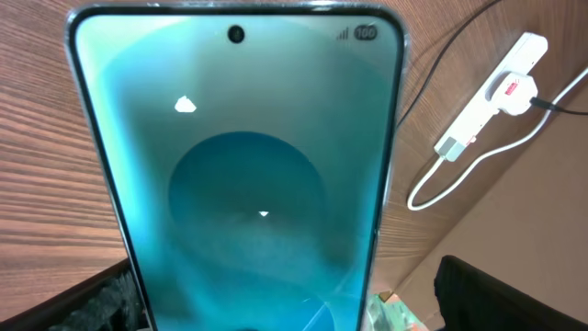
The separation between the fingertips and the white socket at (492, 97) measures 448 mm.
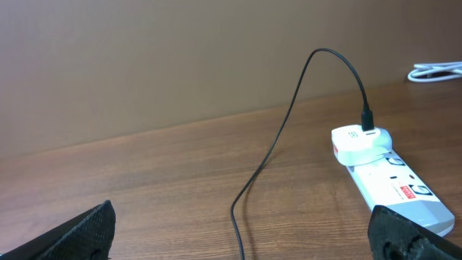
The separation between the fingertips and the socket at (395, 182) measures 271 mm.
